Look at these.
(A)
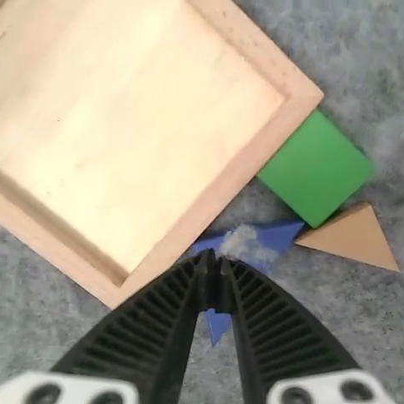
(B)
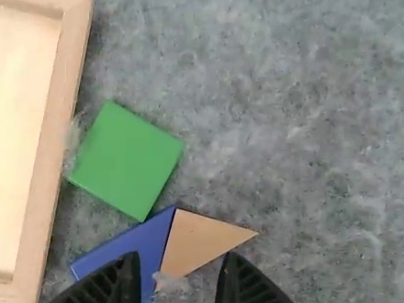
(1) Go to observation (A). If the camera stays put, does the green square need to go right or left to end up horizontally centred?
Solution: left
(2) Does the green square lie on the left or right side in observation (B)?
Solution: left
